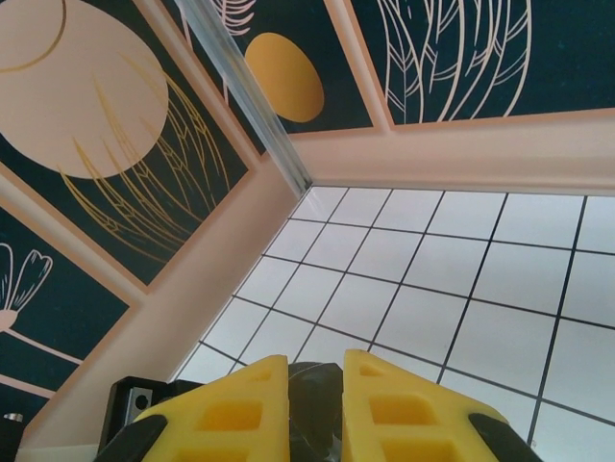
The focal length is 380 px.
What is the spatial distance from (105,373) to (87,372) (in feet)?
0.091

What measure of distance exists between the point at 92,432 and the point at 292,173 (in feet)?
2.026

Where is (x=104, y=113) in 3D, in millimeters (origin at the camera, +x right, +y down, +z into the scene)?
(-314, -188, 582)

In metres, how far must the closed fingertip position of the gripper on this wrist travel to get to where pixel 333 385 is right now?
0.006

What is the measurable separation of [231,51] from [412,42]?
0.347 m

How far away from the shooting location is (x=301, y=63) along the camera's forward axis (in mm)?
655

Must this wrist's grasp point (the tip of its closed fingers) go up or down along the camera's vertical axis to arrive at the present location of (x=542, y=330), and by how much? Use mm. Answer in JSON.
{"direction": "down", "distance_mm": 74}

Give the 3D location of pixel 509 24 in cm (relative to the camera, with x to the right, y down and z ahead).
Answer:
(24.1, -25.0, 44.8)

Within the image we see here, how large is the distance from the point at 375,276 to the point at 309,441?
1.688ft

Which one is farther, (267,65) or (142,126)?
(267,65)

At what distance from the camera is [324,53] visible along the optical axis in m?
0.615

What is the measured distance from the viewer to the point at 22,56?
50.1cm

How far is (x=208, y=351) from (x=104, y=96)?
44.0 centimetres

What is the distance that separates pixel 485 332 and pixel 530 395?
0.083 metres

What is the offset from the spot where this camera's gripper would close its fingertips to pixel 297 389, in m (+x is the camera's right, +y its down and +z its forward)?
(-0.004, 0.004, 0.001)

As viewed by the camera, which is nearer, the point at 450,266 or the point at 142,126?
the point at 450,266

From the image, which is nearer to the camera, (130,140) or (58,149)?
(58,149)

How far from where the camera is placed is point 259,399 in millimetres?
69

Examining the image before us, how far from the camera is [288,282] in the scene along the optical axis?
672 millimetres

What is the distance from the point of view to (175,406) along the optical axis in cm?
6.7

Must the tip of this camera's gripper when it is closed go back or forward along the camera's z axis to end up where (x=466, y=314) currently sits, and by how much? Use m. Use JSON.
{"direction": "forward", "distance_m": 0.390}

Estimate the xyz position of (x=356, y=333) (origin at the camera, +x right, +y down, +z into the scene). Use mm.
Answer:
(71, 139, 538)

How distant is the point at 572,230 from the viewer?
495mm

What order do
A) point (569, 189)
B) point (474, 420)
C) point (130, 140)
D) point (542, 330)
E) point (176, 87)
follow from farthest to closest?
point (176, 87) → point (130, 140) → point (569, 189) → point (542, 330) → point (474, 420)

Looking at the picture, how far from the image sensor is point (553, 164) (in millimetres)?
551

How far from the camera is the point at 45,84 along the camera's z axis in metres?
0.522

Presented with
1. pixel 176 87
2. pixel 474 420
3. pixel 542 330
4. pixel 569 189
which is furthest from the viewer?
pixel 176 87
